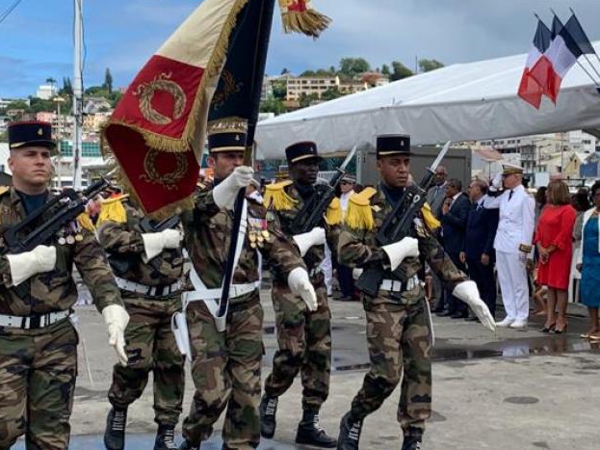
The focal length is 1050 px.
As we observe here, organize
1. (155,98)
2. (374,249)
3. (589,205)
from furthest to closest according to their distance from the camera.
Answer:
(589,205) > (374,249) > (155,98)

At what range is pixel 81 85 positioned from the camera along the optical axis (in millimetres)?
26097

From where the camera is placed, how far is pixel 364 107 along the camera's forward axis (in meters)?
17.7

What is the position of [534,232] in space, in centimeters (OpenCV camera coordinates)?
(306, 10, 1352)

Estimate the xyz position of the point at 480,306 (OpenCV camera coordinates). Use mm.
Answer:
(1091, 498, 6304)

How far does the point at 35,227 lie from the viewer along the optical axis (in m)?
5.52

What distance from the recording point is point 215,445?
7.17 m

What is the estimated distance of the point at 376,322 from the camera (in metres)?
6.22

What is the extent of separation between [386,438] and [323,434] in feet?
1.44

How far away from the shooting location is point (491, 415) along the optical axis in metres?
7.85

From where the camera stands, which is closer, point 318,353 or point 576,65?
point 318,353

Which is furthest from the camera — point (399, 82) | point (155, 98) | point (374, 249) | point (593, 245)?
point (399, 82)

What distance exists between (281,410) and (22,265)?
3379 millimetres

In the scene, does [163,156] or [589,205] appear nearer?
[163,156]

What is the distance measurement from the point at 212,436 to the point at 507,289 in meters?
6.90

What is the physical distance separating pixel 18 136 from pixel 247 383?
1.76m

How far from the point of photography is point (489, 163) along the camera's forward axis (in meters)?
23.9

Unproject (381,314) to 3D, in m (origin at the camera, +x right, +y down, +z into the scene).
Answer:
(0.49, 0.53, 6.22)

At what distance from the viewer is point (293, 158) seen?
319 inches

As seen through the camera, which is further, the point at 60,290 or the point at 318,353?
the point at 318,353

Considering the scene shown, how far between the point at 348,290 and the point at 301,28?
38.7 ft

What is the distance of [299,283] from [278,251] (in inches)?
20.3

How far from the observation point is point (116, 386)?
22.6ft
